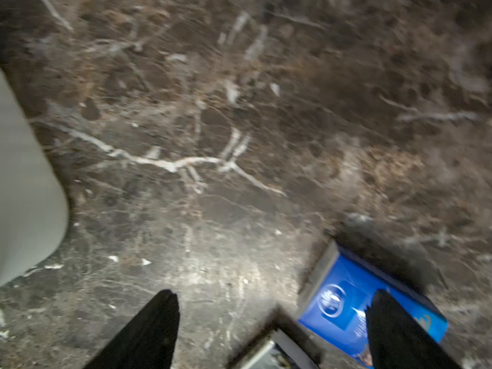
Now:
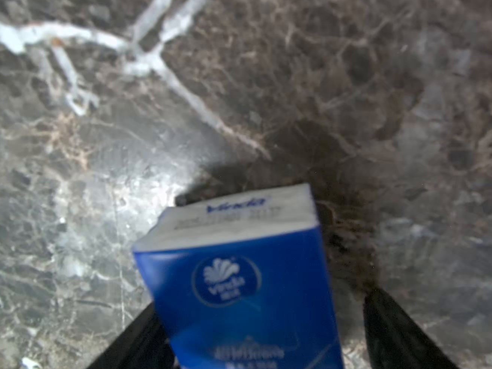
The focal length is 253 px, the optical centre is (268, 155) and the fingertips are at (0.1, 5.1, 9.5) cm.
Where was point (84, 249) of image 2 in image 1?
[198, 265]
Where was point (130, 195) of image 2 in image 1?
[223, 228]
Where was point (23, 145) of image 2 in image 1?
[171, 213]
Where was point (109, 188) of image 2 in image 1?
[212, 227]
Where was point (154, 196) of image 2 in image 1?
[235, 226]
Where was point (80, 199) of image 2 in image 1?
[197, 236]
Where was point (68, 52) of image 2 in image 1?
[194, 167]
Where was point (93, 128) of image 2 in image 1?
[205, 198]
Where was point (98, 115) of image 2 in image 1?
[207, 192]
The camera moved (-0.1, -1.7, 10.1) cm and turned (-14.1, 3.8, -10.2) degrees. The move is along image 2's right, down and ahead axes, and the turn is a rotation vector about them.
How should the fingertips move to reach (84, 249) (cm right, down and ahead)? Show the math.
Match in image 1: (198, 265)
Lens distortion: small
Without the rotation = (198, 265) rotated by (14.1, -3.8, 10.2) degrees = (173, 184)
Disparity in x = 173 - 84 = 89 px
Pixels from centre = 173 - 268 = -95 px
Depth = (focal length * move right - pixels from centre * move ahead) / disparity = (253 * (-0.1) - (-95) * 10.1) / 89 = (-25.3 - (-959.5)) / 89 = 934.2 / 89 = 10.5 cm
Right of the camera: about -7.7 cm
Down from the camera: about 3.6 cm
From the fingertips = (right, down, depth) - fingertips = (-7.7, 3.6, 10.5) - (0.1, 5.1, 9.5) = (-7.8, -1.5, 1.0) cm
Between the fingers? no
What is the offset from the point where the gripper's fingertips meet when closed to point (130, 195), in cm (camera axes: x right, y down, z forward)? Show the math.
Match in image 1: (223, 228)
Lens distortion: small
Without the rotation = (223, 228) rotated by (14.1, -3.8, 10.2) degrees = (201, 154)
Disparity in x = 201 - 130 = 71 px
Pixels from centre = 201 - 268 = -67 px
Depth = (focal length * move right - pixels from centre * move ahead) / disparity = (253 * (-0.1) - (-67) * 10.1) / 71 = (-25.3 - (-676.7)) / 71 = 651.4 / 71 = 9.2 cm
Right of the camera = (x - centre x) * depth / focal length = (130 - 268) * 9.2 / 253 = -5.0 cm
Down from the camera = (y - centre y) * depth / focal length = (195 - 155) * 9.2 / 253 = 1.5 cm
From the fingertips = (right, down, depth) - fingertips = (-5.0, 1.5, 9.2) - (0.1, 5.1, 9.5) = (-5.1, -3.6, -0.3) cm
Between the fingers? no
